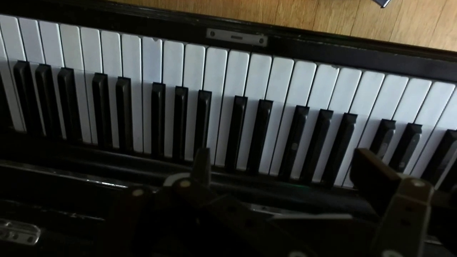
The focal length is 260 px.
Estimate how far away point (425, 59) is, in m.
0.278
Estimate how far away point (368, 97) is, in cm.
28.2
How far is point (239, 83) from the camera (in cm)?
29.1
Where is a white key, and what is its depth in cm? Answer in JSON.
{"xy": [261, 61], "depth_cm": 27.9}
